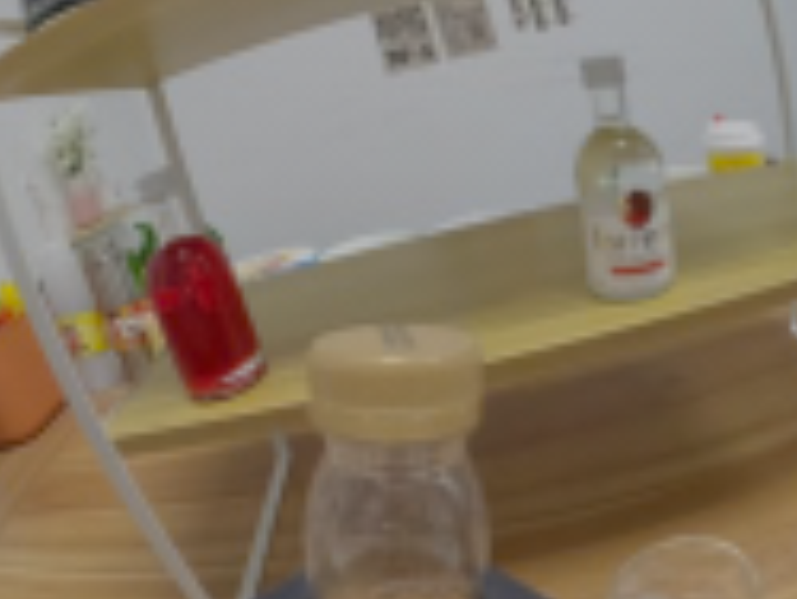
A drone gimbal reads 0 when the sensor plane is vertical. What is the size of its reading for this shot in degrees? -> 21
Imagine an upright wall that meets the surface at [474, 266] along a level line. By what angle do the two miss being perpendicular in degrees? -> 1
